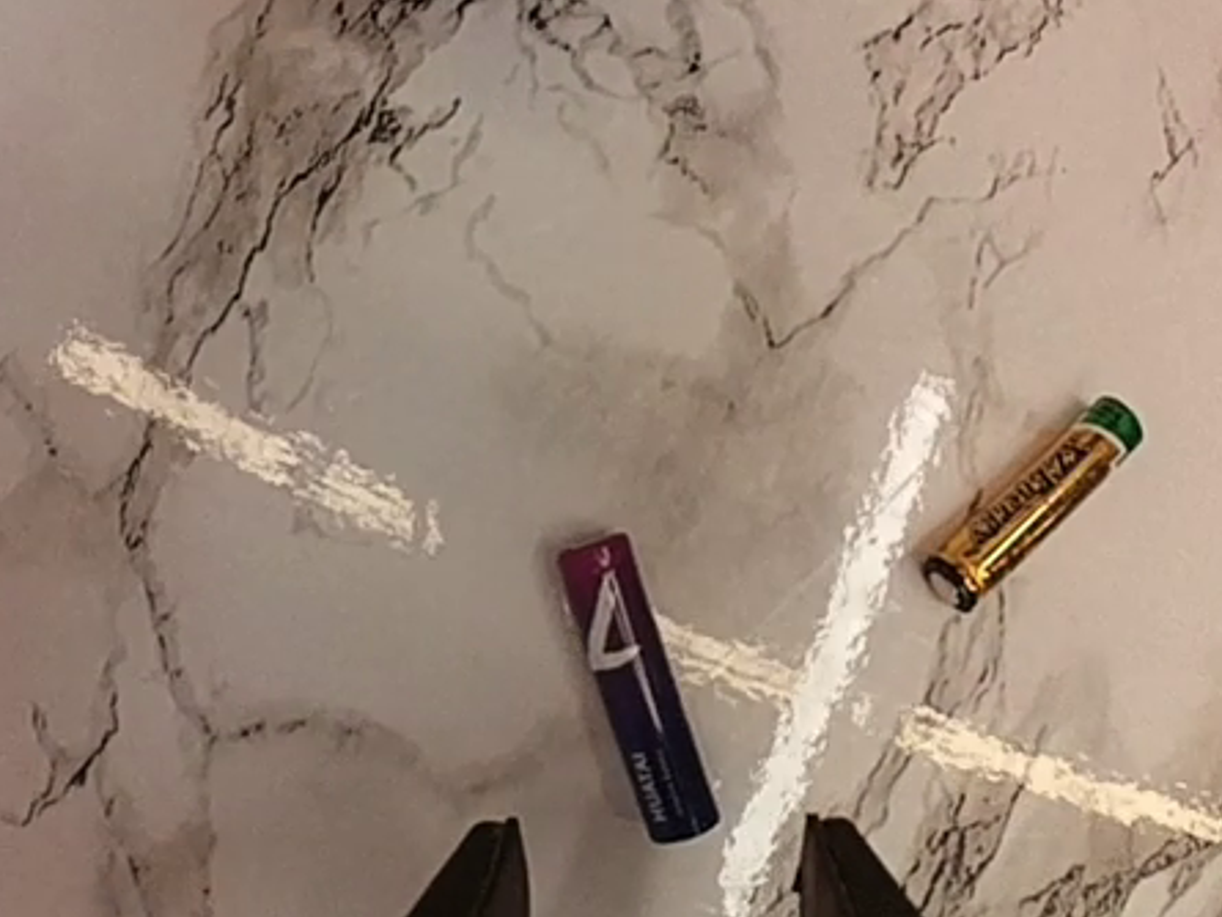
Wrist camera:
Hey, how wide's the dark blue battery seen at column 638, row 687?
1.0 cm.

I'd like to know the distance between the gold battery seen at column 1031, row 506 and the dark blue battery seen at column 638, row 687.
6.3 cm.

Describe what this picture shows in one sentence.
Two cylindrical batteries, one purple and dark blue and the other gold with a green end, lie on a marble-patterned surface with pale streaks across it, while two dark gripper fingers show at the bottom edge.

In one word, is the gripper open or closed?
Open

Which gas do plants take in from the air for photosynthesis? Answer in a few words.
Carbon dioxide

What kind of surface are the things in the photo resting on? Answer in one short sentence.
They are resting on a pale, marble-patterned surface with dark veins.

Looking at this photo, what's the depth of the gold battery seen at column 1031, row 506?
12.9 cm.

